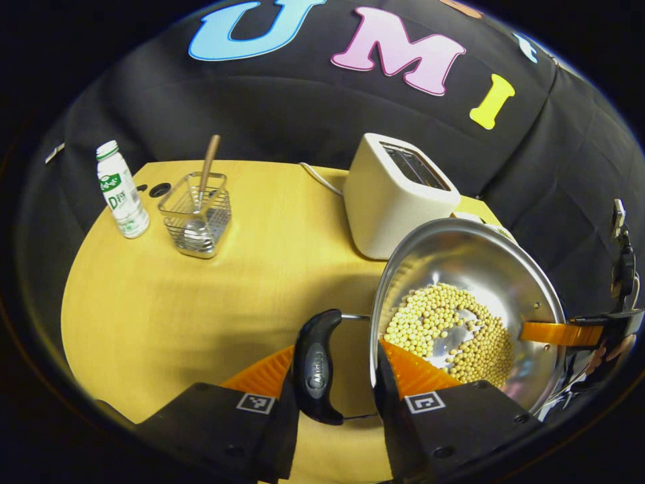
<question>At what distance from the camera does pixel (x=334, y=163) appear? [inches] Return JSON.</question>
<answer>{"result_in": 25}</answer>
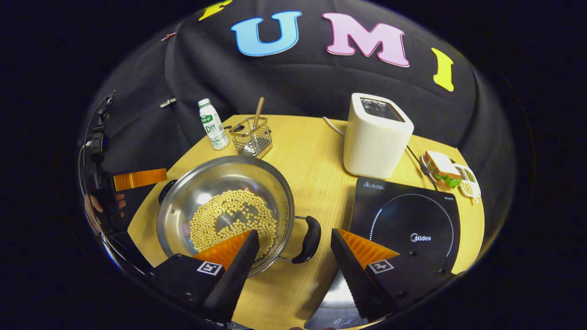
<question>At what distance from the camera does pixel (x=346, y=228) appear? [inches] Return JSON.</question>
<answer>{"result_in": 9}</answer>
